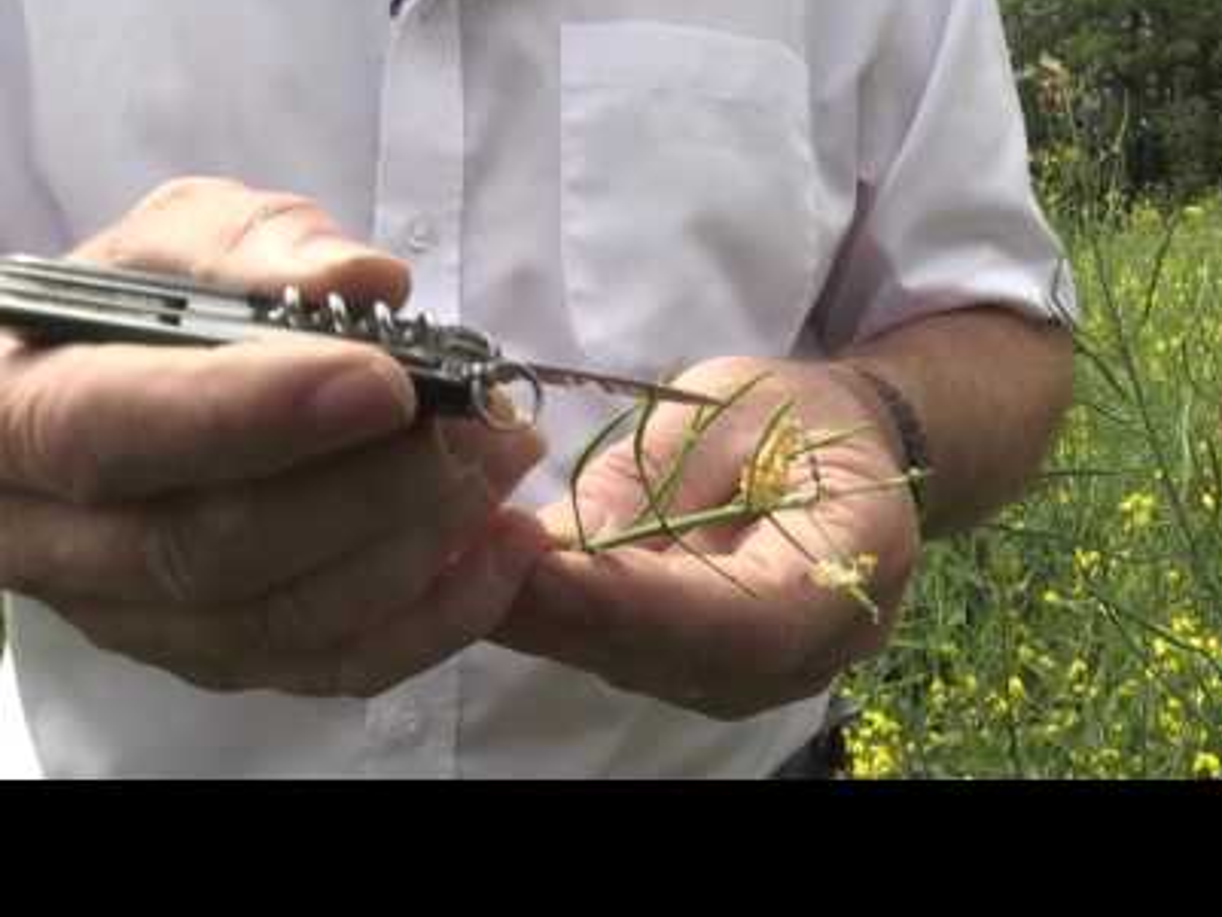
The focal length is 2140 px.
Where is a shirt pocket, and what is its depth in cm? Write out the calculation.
Location: (684, 193)
Edge pixels: (671, 25), (696, 361)
Apparent size = √((696 - 671)² + (361 - 25)²) = 337 px
True size ≈ 14.0 cm
Distance from the camera = focal length × true size / apparent size = 2140 × 14.0 / 337 = 88.9 cm
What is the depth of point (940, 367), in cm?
94.8
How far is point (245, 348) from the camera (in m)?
0.612
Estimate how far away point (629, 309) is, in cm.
87.4
